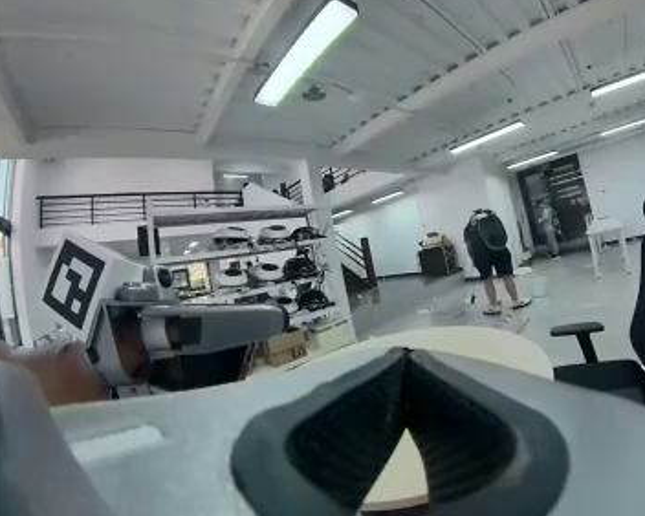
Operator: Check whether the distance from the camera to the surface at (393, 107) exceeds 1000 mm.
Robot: yes
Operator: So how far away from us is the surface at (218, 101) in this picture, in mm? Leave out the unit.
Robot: 2110
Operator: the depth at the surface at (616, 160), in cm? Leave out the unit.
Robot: 291.0
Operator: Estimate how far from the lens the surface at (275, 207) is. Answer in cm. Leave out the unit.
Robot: 291.0
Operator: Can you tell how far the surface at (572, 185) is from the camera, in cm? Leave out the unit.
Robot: 352.3
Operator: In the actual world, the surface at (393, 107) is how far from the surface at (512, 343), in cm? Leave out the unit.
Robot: 267.1
